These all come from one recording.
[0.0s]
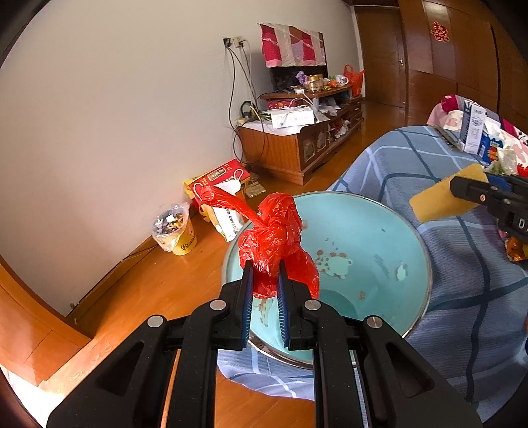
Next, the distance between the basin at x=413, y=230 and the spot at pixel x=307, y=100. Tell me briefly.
Best guess: 128.6 centimeters.
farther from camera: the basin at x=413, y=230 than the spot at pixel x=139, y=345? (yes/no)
Yes
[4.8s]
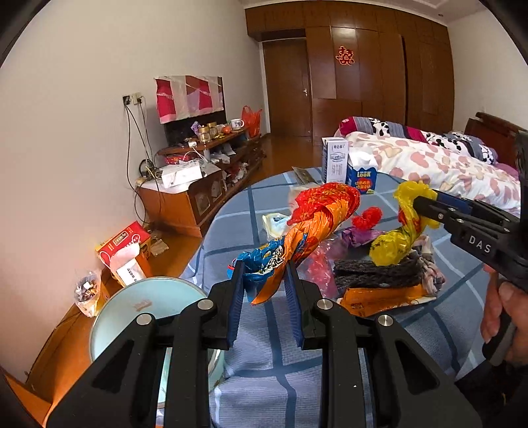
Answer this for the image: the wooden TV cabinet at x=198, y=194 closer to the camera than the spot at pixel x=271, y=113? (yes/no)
Yes
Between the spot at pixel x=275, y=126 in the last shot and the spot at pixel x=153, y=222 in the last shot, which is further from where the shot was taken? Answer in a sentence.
The spot at pixel x=275, y=126 in the last shot is farther.
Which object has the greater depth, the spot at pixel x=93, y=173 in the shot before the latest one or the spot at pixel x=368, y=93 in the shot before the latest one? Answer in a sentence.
It's the spot at pixel x=368, y=93 in the shot before the latest one.
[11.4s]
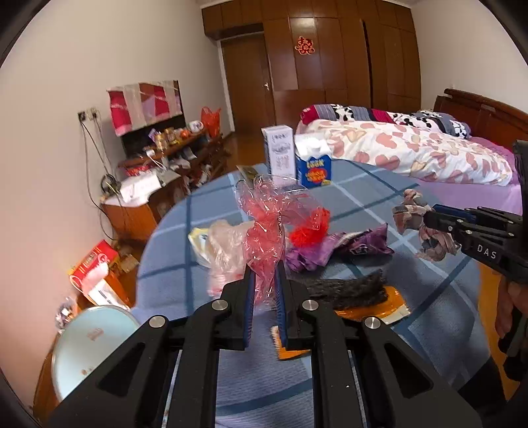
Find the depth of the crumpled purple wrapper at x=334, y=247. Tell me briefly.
I'd say 24.4 centimeters.
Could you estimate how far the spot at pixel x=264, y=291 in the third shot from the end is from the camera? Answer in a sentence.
The camera is 11.6 centimeters from the spot at pixel x=264, y=291 in the third shot from the end.
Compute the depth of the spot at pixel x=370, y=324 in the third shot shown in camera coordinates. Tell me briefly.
6.1 centimeters.
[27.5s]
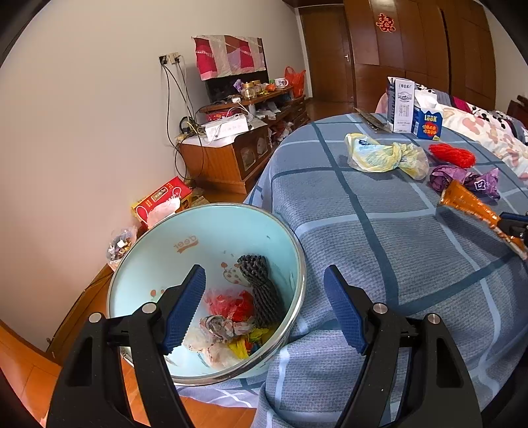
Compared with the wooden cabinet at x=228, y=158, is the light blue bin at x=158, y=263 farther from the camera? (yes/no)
No
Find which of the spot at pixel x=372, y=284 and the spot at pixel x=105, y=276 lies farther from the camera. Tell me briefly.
the spot at pixel x=105, y=276
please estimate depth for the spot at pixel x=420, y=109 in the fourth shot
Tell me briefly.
Around 29.4 centimeters.
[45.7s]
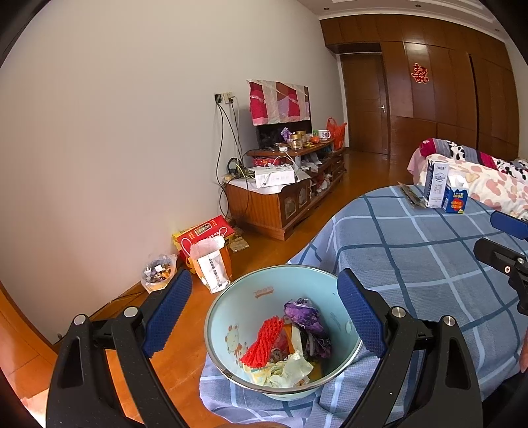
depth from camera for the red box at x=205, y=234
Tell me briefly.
Somewhere near 117.8 centimeters.
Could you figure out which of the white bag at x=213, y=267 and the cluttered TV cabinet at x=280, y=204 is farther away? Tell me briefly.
My answer is the cluttered TV cabinet.
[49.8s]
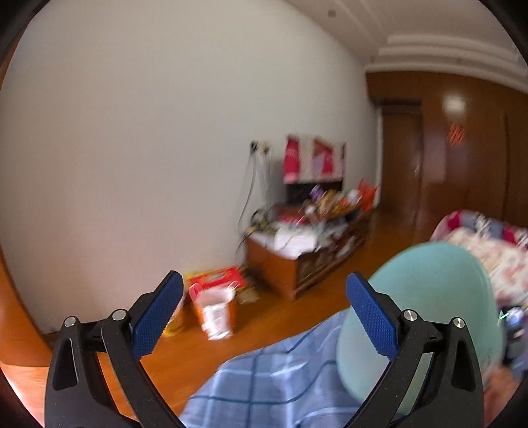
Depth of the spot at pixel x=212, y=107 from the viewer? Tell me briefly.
Roughly 115.8 centimeters.
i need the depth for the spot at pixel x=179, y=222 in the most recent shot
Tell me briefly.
118.0 centimeters, roughly.
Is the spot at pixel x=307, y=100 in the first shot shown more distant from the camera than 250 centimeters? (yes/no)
No
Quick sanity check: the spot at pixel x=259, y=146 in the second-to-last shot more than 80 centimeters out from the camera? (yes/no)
Yes
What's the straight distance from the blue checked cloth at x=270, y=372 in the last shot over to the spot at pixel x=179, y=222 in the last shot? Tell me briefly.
Roughly 99.2 centimeters in a straight line.
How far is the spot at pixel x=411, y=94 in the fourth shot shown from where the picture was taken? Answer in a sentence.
The camera is 29.4 centimeters from the spot at pixel x=411, y=94 in the fourth shot shown.
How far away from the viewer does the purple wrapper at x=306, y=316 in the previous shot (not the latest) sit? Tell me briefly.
That's 32.9 centimeters.
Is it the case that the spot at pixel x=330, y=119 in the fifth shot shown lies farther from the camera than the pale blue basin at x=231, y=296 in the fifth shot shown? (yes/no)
Yes
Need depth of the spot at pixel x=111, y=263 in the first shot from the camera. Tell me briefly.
It's roughly 93.5 centimeters from the lens.
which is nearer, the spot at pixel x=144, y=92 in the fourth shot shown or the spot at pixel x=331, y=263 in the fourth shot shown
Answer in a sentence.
It looks like the spot at pixel x=331, y=263 in the fourth shot shown is nearer.
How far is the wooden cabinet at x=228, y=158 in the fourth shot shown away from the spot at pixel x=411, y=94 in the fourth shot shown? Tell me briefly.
About 104.1 centimeters.
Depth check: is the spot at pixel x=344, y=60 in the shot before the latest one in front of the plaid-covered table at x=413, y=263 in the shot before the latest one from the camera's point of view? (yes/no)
No
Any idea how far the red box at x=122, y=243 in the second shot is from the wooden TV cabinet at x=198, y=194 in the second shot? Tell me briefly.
My estimate is 57.8 centimeters.
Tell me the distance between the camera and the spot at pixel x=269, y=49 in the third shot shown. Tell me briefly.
The depth is 243.0 centimeters.
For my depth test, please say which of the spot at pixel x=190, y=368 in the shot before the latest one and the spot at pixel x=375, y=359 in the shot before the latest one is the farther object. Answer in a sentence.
The spot at pixel x=190, y=368 in the shot before the latest one is the more distant one.
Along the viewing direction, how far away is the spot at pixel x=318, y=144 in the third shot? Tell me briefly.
Close to 38.7 centimeters.
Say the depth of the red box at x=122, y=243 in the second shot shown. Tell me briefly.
It's about 95.1 centimeters away.
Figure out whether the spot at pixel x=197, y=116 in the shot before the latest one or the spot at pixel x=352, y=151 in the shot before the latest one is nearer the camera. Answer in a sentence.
The spot at pixel x=197, y=116 in the shot before the latest one is closer.
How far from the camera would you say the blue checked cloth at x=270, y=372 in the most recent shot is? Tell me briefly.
It's 45.9 centimeters away.
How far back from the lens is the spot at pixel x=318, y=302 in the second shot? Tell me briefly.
Estimated at 7.6 centimeters.
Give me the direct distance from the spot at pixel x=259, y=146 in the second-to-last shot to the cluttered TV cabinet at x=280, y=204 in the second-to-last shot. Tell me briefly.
The distance is about 55.0 centimeters.
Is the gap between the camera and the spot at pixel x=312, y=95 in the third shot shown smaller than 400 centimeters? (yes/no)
Yes
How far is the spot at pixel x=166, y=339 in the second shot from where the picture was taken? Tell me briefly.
Roughly 6.0 centimeters from the viewpoint.
